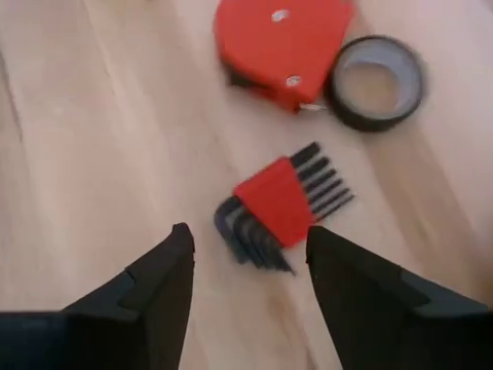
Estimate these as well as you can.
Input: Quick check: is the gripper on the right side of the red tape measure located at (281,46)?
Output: No
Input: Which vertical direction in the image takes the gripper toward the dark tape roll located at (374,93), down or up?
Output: Up
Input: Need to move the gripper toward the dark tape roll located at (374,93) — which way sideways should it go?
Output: Right
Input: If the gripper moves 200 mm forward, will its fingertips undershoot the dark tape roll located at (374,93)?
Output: No
